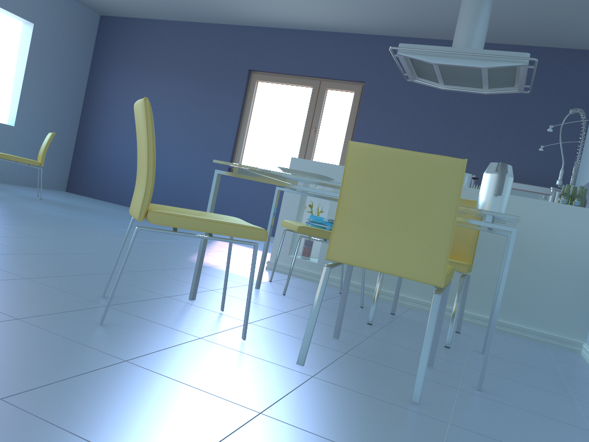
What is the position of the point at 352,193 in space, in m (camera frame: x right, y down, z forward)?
(0.17, -0.08, 1.54)

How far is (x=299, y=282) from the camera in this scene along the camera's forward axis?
3.28m

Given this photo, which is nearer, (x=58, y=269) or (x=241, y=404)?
(x=241, y=404)

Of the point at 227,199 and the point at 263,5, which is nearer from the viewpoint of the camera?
the point at 263,5

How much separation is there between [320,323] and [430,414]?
0.88 meters

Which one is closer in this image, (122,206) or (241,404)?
(241,404)

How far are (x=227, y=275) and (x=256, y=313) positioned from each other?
23 centimetres

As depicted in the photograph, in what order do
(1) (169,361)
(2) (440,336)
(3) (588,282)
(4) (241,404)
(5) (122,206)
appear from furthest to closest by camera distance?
(5) (122,206) > (3) (588,282) > (2) (440,336) > (1) (169,361) > (4) (241,404)

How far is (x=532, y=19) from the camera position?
14.7 ft

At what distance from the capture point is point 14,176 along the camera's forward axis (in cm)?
638

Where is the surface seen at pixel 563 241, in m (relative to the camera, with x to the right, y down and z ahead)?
(1.52, 0.12, 2.89)

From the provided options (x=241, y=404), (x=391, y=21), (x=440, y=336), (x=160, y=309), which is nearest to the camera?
(x=241, y=404)

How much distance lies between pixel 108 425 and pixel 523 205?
2.67 metres

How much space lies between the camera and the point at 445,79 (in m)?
3.60

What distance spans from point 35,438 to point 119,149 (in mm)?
6424

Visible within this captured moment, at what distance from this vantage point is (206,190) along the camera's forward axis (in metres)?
6.32

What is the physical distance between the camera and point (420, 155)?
1.43 meters

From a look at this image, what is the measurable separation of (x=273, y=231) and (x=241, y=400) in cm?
477

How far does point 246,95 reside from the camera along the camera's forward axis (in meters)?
6.25

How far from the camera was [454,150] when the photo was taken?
5254 mm

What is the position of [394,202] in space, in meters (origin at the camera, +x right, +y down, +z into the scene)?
(0.29, -0.05, 1.49)

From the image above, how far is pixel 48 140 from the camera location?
5144 mm

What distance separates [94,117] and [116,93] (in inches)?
18.9
